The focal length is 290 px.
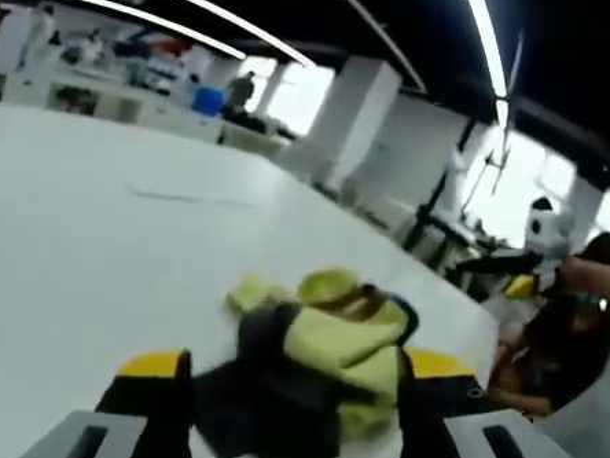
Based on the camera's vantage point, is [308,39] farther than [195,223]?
Yes

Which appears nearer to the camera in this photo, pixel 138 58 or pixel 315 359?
pixel 315 359

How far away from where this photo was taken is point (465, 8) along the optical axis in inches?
83.44

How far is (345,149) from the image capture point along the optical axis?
4.288m

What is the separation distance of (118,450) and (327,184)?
4.222 m

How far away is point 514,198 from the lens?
3657 millimetres

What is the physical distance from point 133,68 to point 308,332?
19.659 feet

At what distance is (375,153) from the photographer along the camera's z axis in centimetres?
494.9

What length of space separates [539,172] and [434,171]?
184.6cm

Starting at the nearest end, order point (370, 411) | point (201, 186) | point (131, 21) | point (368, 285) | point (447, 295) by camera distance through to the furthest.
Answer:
point (370, 411) → point (368, 285) → point (201, 186) → point (447, 295) → point (131, 21)

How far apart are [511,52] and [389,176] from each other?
293.2cm

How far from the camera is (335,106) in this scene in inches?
173.44

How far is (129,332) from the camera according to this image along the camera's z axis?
0.199m

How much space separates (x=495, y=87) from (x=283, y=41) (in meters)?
4.060

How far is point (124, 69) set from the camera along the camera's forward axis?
4.244 m

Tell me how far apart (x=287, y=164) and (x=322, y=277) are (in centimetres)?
262.3

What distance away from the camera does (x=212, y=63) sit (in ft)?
18.445

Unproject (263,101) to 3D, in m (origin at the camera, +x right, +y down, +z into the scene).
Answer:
(-0.878, -2.741, 5.809)

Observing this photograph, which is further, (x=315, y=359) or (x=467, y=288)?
(x=467, y=288)

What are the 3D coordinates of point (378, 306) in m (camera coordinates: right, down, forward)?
(0.083, 0.086, 0.313)

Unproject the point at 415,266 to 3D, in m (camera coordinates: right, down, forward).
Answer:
(0.316, 0.105, 0.788)

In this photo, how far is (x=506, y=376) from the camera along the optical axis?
0.732 m

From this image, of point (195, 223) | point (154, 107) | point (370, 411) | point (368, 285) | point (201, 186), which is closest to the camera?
point (370, 411)
